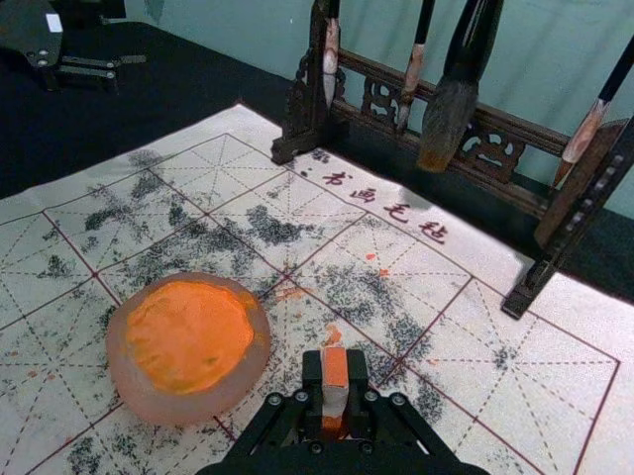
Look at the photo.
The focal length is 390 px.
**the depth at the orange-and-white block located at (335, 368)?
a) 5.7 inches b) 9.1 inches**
a

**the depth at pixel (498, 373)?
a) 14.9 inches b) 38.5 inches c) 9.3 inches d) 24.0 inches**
c

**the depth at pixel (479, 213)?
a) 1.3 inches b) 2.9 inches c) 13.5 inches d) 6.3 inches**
c

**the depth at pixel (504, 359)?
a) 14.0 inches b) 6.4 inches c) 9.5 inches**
c

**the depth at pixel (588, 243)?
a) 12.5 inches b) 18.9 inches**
a

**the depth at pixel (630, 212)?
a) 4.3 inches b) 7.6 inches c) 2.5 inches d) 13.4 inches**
d

